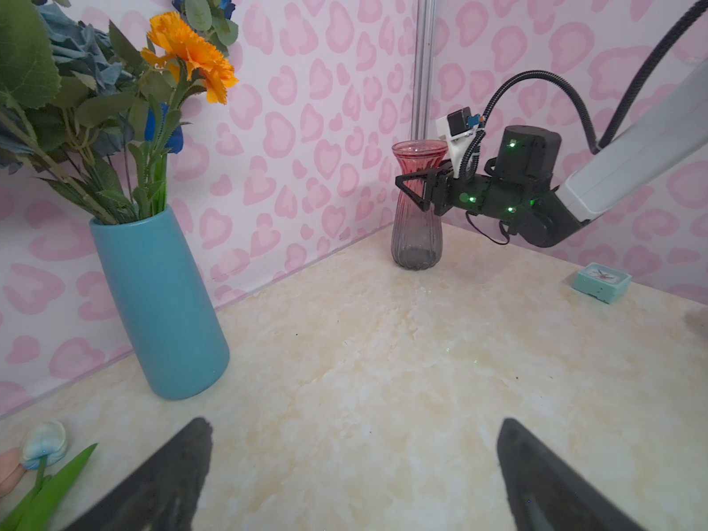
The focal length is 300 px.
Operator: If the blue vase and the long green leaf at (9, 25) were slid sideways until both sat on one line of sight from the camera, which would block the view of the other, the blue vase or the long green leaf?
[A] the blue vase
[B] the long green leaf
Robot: [B]
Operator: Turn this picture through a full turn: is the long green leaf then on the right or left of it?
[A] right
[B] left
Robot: [B]
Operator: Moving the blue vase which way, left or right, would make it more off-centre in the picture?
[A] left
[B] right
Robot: [A]
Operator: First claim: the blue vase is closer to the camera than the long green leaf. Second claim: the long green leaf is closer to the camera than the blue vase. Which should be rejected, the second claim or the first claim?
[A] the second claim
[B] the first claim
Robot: [B]
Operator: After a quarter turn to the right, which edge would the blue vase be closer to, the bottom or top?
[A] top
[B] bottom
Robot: [A]
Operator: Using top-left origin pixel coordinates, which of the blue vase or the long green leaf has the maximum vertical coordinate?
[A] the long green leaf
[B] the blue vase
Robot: [B]
